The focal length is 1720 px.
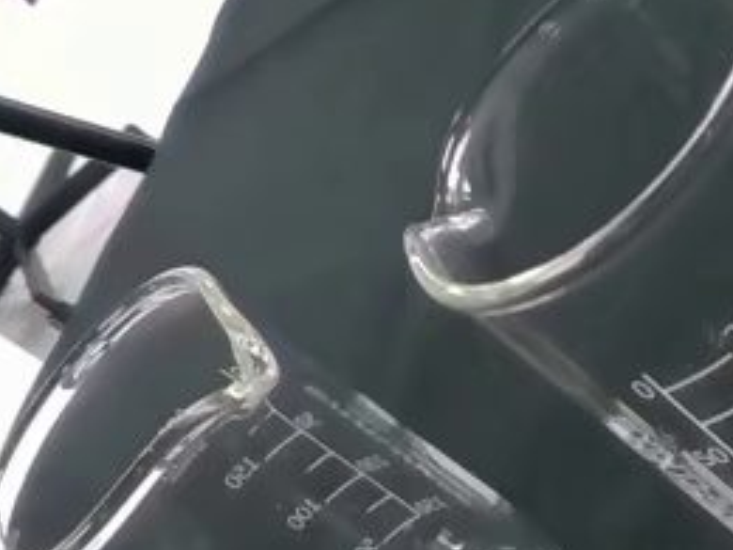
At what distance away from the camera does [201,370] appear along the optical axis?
34.1 cm

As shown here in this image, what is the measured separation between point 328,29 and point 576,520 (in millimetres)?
344

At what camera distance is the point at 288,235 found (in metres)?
0.569

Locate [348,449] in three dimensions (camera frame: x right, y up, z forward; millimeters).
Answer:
(-4, -32, 312)

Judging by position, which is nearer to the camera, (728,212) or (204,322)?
(728,212)

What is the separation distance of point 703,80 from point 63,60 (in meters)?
3.639

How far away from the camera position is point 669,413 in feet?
0.775

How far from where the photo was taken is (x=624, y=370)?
231 millimetres

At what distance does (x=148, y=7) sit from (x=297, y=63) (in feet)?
9.570

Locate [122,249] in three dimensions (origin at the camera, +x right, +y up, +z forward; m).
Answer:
(-0.093, 0.009, 0.688)

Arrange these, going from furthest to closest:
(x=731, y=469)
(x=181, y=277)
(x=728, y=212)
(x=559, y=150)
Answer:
(x=181, y=277), (x=559, y=150), (x=731, y=469), (x=728, y=212)

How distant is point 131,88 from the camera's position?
3.311 m

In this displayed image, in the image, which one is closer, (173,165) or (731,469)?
(731,469)

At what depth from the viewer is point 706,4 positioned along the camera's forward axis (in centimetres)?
25.0

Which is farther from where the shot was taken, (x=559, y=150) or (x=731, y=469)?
(x=559, y=150)

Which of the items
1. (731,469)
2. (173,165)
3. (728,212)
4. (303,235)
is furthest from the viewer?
(173,165)

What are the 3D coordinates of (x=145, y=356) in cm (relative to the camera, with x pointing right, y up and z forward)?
(-4.2, -1.6, 34.0)

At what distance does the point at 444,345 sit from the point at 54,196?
274.7 centimetres

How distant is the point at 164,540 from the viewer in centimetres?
29.2

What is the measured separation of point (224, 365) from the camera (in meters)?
0.339

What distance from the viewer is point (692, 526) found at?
1.055 ft

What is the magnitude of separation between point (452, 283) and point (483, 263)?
0.021 meters

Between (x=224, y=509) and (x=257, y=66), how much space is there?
42.0 centimetres
